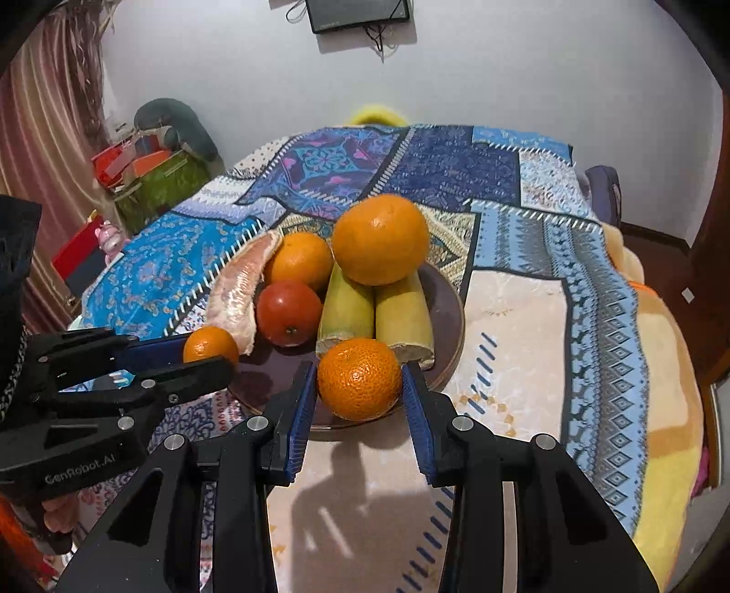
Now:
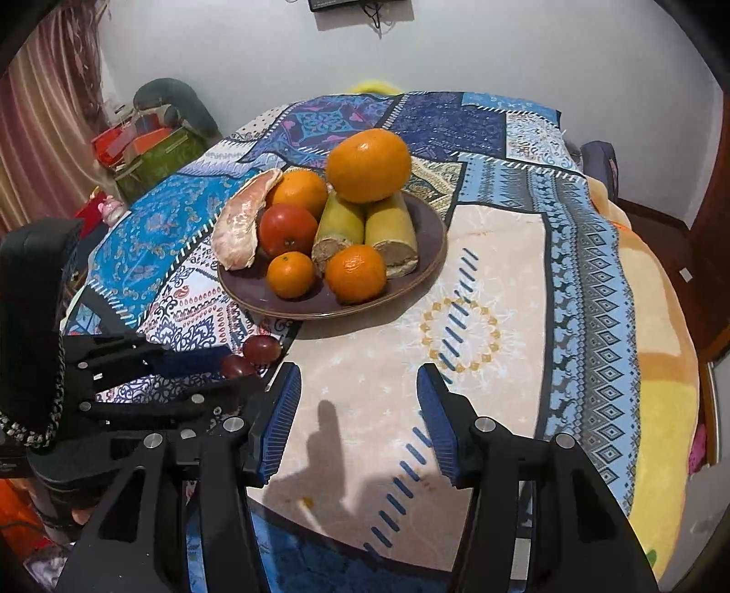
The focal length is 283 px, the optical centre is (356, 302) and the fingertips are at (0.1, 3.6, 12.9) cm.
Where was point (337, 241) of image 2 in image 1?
[345, 338]
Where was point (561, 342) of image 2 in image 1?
[575, 436]
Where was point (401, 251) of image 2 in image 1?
[417, 352]
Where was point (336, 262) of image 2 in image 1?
[341, 372]
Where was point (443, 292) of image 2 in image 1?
[460, 388]
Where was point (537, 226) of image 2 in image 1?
[558, 299]
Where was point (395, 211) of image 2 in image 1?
[410, 298]
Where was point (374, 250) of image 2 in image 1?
[386, 351]
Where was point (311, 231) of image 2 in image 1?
[315, 316]
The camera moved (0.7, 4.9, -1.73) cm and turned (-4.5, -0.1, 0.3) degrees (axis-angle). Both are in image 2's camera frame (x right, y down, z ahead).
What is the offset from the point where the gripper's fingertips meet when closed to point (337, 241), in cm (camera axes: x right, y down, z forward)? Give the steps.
Same point in image 1: (345, 338)
Lens distortion: small
Without the rotation = (345, 338) rotated by (4.5, 0.1, -0.3) degrees = (346, 316)
Disparity in y = 316 - 241 = 75 px
Pixels from centre = 316 - 302 = 14 px
Depth = (focal length * move down - pixels from centre * move ahead) / disparity = (283 * 4.9 - 14 * (-1.73)) / 75 = (1386.7 - (-24.22)) / 75 = 1410.92 / 75 = 18.8 cm
Right of the camera = (x - centre x) * depth / focal length = (337 - 356) * 18.8 / 283 = -1.3 cm
Down from the camera = (y - centre y) * depth / focal length = (241 - 302) * 18.8 / 283 = -4.1 cm
Offset = (right, down, depth) - fingertips = (-1.3, -4.1, 18.8) - (0.1, 3.6, 12.9) = (-1.4, -7.7, 5.9) cm
Between the fingers? no
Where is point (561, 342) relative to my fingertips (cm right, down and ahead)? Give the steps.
Same point in image 1: (575, 436)
Lens distortion: too large to triangulate
Estimated depth ≈ 15.0 cm
Right of the camera ≈ 13.6 cm
Down from the camera ≈ 2.7 cm
Offset = (right, down, depth) - fingertips = (13.6, 2.7, 15.0) - (0.1, 3.6, 12.9) = (13.5, -0.9, 2.1) cm
Between the fingers? no
